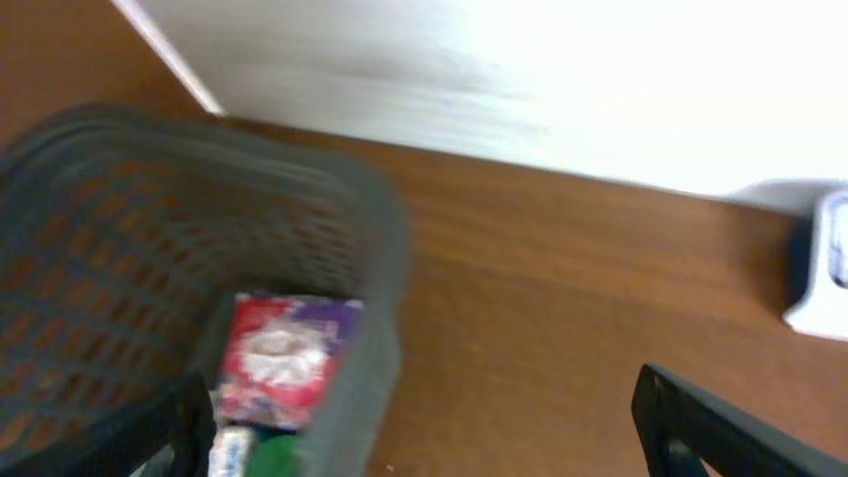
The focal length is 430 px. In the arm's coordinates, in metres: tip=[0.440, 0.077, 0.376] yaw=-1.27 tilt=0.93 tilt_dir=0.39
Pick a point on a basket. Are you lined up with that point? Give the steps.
Basket: pixel (163, 212)
Spot straight below the gripper: (468, 441)
Error right in the image ≈ -0.260 m
Error up in the image ≈ 0.178 m
Image right, in the arm's axes = (cos(yaw), sin(yaw)) = (cos(-1.27), sin(-1.27)) = (0.296, -0.955)
Image up, in the arm's axes = (-sin(yaw), cos(yaw)) = (0.955, 0.296)
Move = error right × image right + error up × image up = -0.260 × (0.296, -0.955) + 0.178 × (0.955, 0.296) = (0.093, 0.301) m
Target = tip + move = (0.440, 0.077) + (0.093, 0.301) = (0.533, 0.378) m
Length of the move = √(0.093² + 0.301²) = 0.315 m
Lined up (within 0.02 m)? 0.315 ≥ 0.02, so no
